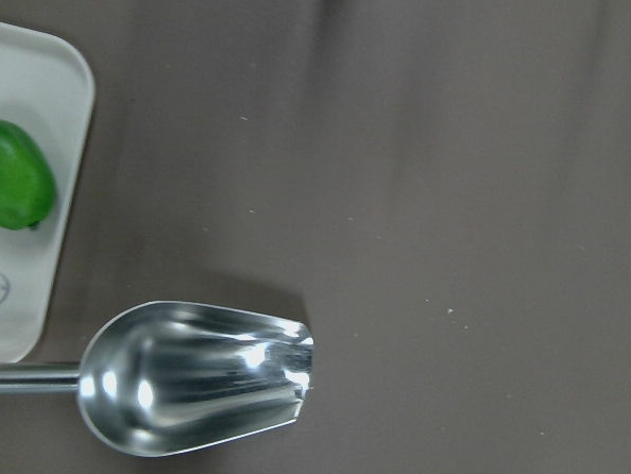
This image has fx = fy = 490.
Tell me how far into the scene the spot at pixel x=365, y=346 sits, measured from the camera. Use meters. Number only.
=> 0.352
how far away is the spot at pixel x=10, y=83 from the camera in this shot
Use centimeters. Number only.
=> 31.9
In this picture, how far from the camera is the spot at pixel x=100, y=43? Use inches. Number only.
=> 12.8
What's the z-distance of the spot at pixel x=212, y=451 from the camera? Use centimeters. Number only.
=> 34.7
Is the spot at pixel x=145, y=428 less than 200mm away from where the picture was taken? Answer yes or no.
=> no
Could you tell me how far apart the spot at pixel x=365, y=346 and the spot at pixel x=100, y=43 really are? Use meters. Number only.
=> 0.275
